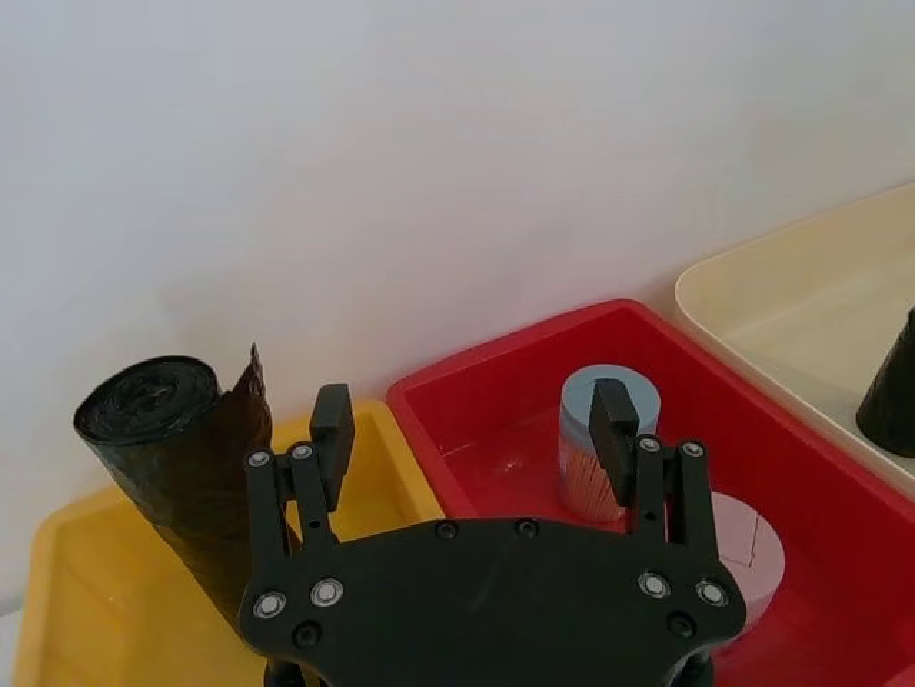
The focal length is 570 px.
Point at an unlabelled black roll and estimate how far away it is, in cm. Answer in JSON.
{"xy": [177, 458], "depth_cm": 18.3}
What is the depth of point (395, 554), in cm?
11.0
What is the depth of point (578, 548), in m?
0.110
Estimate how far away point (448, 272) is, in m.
0.324
